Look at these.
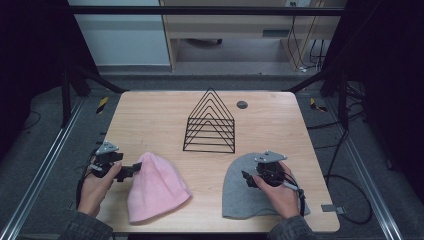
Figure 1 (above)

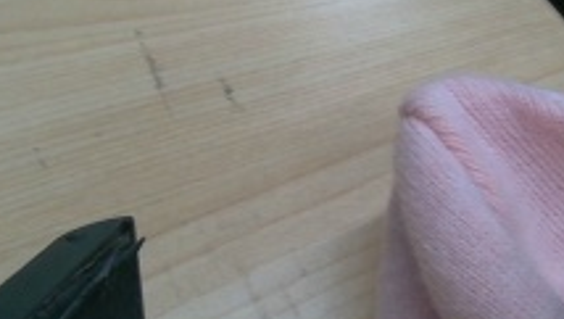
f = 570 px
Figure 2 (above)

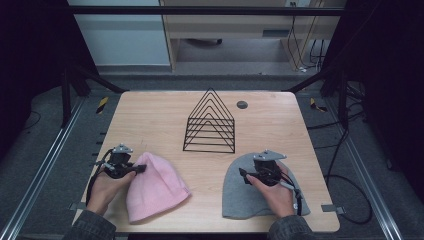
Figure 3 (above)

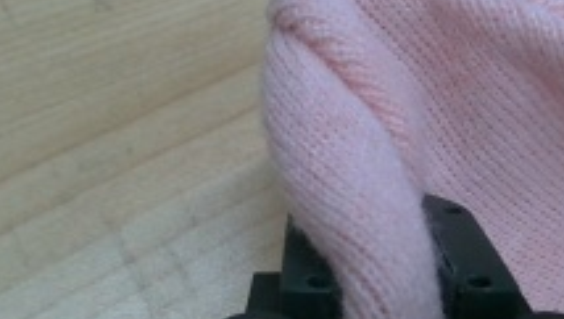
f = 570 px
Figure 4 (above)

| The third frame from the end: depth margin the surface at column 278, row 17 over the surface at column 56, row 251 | 136 mm. |
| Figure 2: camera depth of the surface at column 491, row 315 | 100 mm. |
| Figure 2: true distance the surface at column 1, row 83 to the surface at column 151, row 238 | 77 mm. |
